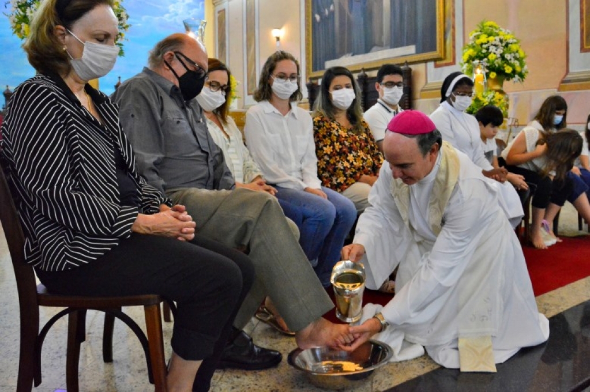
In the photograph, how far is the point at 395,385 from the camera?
2.19m

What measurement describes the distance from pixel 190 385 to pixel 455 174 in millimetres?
1333

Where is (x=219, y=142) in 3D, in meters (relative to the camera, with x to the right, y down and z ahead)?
(-0.41, -0.29, 3.10)

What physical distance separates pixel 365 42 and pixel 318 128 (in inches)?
254

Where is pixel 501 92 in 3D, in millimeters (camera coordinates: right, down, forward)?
(1977, -991, 5508)

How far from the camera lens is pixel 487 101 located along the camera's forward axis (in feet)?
17.2

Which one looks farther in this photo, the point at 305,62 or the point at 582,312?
the point at 305,62

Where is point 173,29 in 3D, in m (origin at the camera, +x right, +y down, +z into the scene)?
(-3.16, -4.32, 14.95)

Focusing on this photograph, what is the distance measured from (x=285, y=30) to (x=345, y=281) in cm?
1021

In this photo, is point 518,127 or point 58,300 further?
point 518,127

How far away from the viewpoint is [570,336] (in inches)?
106

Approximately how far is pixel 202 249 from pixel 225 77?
64.7 inches

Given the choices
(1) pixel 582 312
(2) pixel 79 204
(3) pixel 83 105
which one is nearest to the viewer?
(2) pixel 79 204

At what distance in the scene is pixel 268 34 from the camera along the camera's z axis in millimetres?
12266

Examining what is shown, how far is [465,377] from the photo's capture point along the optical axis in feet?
7.39

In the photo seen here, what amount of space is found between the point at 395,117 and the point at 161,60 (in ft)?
3.39

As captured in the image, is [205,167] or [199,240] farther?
[205,167]

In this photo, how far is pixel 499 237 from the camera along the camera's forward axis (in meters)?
2.46

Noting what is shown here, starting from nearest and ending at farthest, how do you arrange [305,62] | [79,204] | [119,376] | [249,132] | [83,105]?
[79,204] → [83,105] → [119,376] → [249,132] → [305,62]

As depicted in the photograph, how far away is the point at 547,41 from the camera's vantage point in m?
7.42

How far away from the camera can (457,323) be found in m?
2.42

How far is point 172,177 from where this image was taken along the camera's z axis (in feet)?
7.94

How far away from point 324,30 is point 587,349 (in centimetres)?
901
